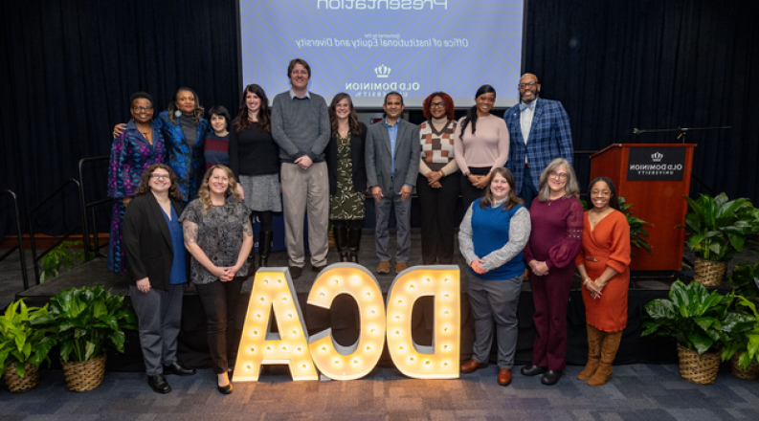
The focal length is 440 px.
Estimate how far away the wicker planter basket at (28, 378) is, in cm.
265.6
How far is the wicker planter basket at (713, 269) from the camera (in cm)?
321.7
